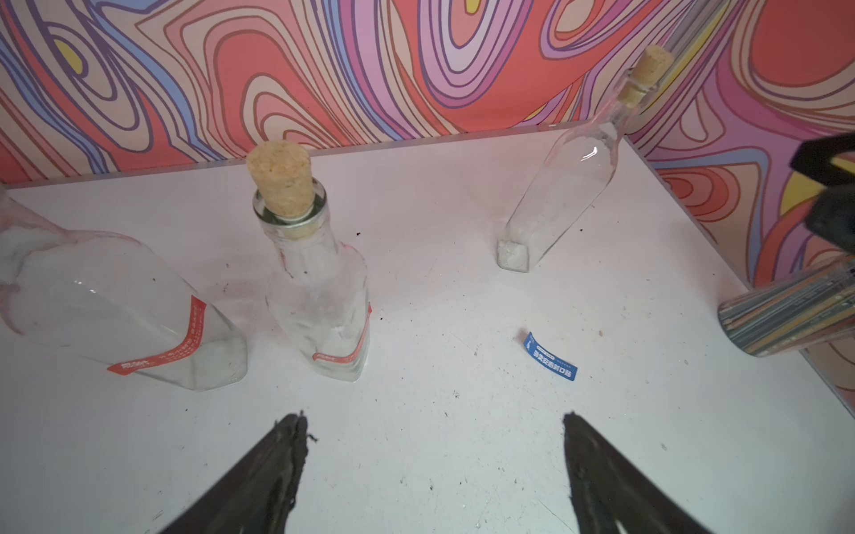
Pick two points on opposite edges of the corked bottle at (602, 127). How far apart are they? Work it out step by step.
True size: about 28.3 cm
Edge pixels: (517, 270), (652, 45)
Size in pixels = sqrt((652 - 517)^2 + (270 - 45)^2) = 262 px
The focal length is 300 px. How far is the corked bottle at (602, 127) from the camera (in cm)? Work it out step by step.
Distance from the camera = focal length * true size / size in pixels = 300 * 28.3 / 262 = 32.4 cm
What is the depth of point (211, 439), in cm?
29.4
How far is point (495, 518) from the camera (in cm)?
30.2
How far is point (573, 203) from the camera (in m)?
0.32
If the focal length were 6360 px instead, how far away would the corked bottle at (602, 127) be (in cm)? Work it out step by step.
Distance from the camera = focal length * true size / size in pixels = 6360 * 28.3 / 262 = 687.0 cm
